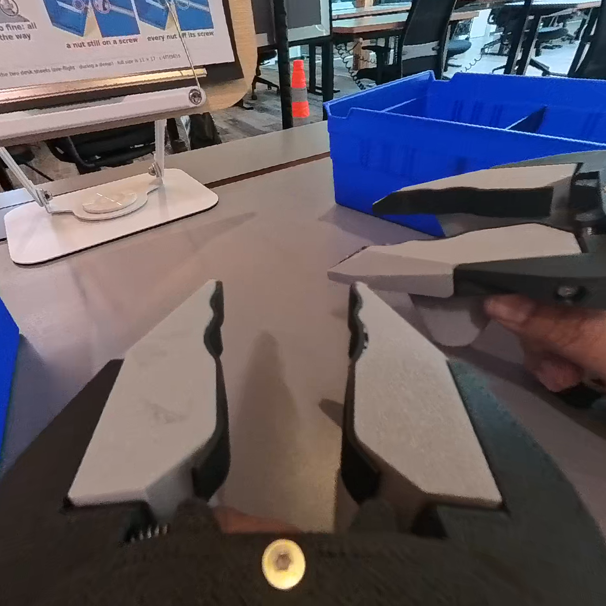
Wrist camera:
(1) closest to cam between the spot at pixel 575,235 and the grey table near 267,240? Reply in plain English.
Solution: The spot at pixel 575,235 sits closer.
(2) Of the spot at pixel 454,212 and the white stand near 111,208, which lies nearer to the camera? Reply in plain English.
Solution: Looks like the spot at pixel 454,212.
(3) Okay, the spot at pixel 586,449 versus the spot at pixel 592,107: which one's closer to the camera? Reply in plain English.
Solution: The nearer one is the spot at pixel 586,449.
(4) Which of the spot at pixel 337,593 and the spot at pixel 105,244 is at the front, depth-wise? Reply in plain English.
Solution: Going with the spot at pixel 337,593.
